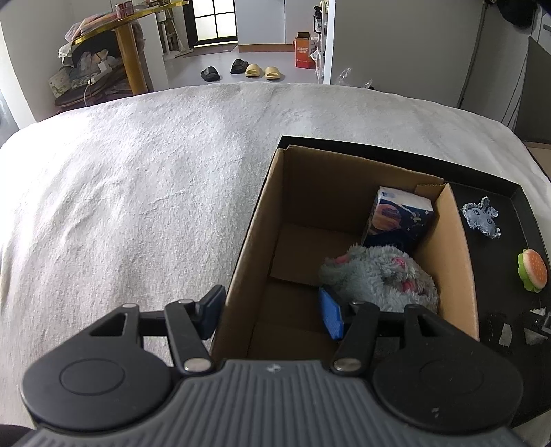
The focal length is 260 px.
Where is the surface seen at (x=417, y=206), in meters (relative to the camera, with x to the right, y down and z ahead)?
(0.118, -0.018, 0.182)

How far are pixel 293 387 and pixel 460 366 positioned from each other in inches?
1.86

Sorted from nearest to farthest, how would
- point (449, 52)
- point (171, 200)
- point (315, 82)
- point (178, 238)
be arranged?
point (178, 238) < point (171, 200) < point (449, 52) < point (315, 82)

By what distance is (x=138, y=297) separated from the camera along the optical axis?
225 mm

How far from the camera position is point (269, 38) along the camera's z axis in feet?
6.364

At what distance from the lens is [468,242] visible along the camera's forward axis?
0.241m

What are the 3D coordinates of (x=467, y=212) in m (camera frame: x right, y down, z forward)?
(0.245, -0.020, 0.253)

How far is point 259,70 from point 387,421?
1.962 m

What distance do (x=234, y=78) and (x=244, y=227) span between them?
172.4 cm

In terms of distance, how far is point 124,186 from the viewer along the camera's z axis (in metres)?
0.334

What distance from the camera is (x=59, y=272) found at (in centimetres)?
24.2

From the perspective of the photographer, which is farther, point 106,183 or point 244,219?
point 106,183

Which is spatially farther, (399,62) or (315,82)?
(315,82)

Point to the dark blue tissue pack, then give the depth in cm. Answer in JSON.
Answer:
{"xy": [399, 217], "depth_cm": 19.0}

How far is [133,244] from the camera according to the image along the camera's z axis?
0.868 ft

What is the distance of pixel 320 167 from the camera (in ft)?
0.651

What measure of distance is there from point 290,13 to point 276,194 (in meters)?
2.420

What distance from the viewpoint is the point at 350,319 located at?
93mm

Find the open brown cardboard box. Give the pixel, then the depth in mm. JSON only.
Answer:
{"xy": [458, 248], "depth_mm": 145}
